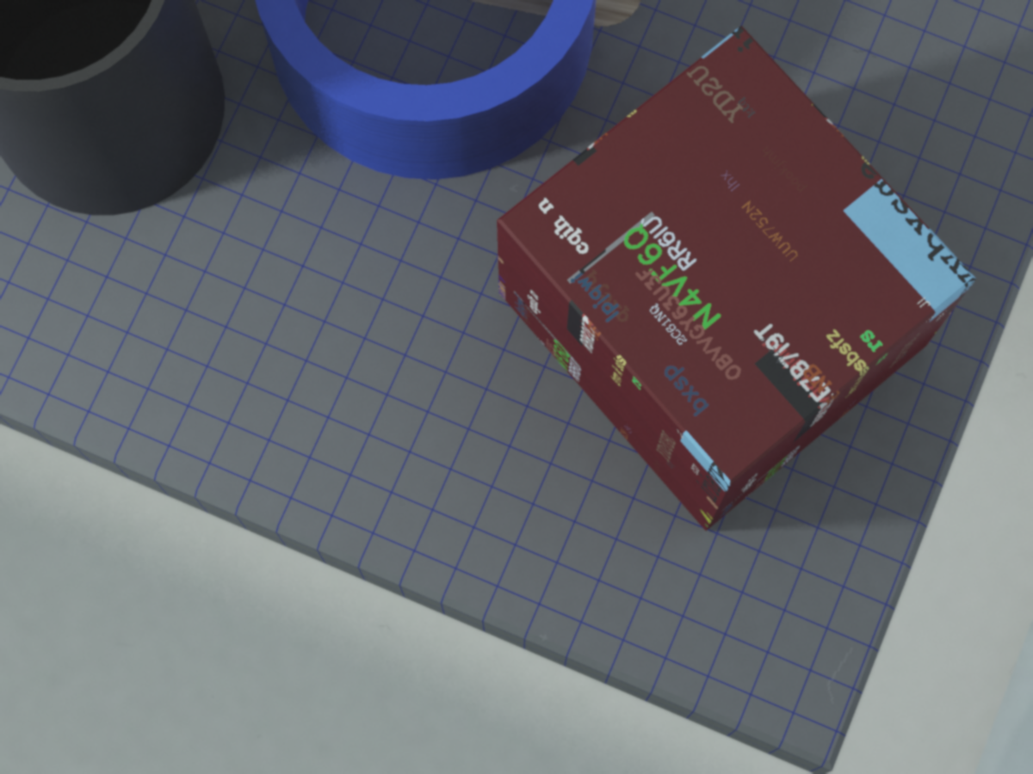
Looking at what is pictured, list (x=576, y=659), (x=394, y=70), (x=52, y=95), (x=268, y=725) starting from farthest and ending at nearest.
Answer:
(x=268, y=725) → (x=394, y=70) → (x=576, y=659) → (x=52, y=95)

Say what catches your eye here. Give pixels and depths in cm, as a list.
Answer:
- box (725,275): 53.9 cm

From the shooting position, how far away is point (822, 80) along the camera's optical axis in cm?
62.6

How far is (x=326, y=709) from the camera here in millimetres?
1305

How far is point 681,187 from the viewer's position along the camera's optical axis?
0.545 m

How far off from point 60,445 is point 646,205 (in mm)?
192

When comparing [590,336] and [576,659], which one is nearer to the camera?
[590,336]

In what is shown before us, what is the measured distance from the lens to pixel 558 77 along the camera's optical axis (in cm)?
58.7

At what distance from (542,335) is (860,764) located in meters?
0.769

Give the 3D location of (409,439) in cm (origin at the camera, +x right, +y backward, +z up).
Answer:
(-3.0, -60.0, -1.5)

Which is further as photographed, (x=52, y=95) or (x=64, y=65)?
(x=64, y=65)

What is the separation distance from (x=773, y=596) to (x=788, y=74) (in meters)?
0.156

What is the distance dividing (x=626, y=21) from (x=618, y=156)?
0.097 metres

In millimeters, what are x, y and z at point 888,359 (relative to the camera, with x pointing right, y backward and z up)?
(97, -552, 7)

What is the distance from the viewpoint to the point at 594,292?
53.8cm

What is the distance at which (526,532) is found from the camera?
59.4cm

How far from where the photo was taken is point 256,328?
1.994 feet

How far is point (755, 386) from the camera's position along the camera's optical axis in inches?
20.95
